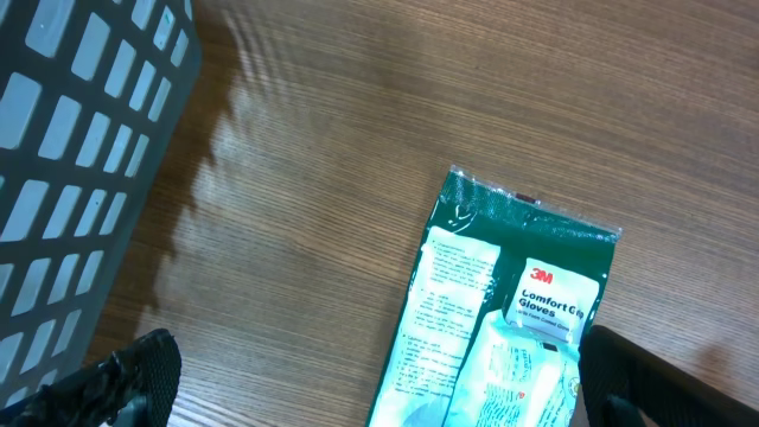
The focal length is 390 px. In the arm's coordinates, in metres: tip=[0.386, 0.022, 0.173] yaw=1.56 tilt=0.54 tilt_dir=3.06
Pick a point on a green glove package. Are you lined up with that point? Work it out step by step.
Green glove package: pixel (506, 284)
Spot straight below the gripper: (369, 282)
Offset right in the picture ≈ 0.097 m
Offset up in the picture ≈ 0.000 m
Picture right, in the arm's axes = (cos(yaw), sin(yaw)) = (cos(1.56), sin(1.56)) = (0.011, 1.000)
Picture up, in the arm's axes = (-sin(yaw), cos(yaw)) = (-1.000, 0.011)
Move = offset right * picture right + offset up * picture up = 0.097 * (0.011, 1.000) + 0.000 * (-1.000, 0.011) = (0.001, 0.097) m
New position = tip + move = (0.386, 0.022) + (0.001, 0.097) = (0.387, 0.119) m
Distance to move = sqrt(0.001^2 + 0.097^2) = 0.097 m
Lined up (within 0.02 m)? 0.097 >= 0.02, so no
